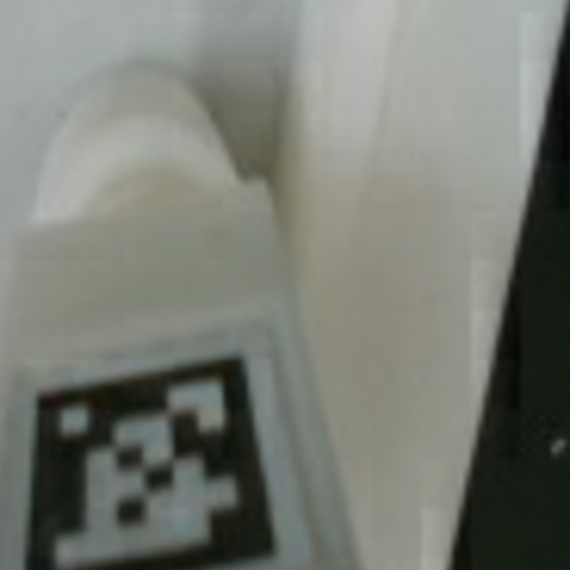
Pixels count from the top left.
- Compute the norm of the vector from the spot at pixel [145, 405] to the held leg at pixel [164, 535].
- about 0.013 m
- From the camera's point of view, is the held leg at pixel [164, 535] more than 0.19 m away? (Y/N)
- N
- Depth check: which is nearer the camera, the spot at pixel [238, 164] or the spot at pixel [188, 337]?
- the spot at pixel [188, 337]
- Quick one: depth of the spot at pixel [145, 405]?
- about 0.088 m
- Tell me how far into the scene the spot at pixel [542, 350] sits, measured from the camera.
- about 0.169 m
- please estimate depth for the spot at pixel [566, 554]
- about 0.175 m
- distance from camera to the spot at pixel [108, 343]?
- about 0.095 m
